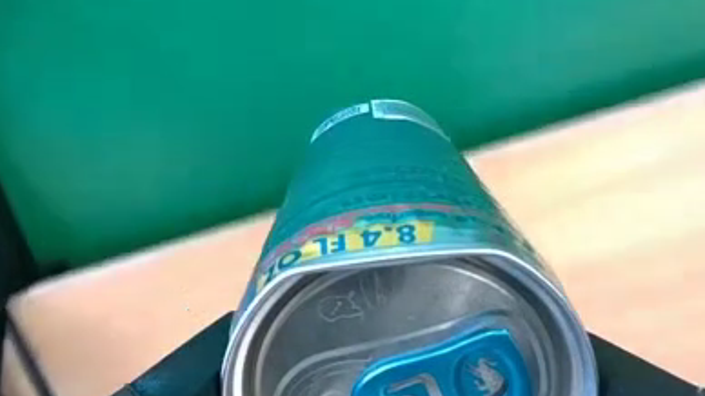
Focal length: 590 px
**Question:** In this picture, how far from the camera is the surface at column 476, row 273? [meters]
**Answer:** 0.080 meters

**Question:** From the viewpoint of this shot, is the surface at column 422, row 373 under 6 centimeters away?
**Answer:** Nope

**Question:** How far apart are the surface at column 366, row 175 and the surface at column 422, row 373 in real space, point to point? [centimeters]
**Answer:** 3.4 centimeters

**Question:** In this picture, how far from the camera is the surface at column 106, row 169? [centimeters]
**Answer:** 29.3 centimeters

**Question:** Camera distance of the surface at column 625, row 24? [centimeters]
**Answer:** 27.6 centimeters

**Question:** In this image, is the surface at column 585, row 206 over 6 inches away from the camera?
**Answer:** Yep

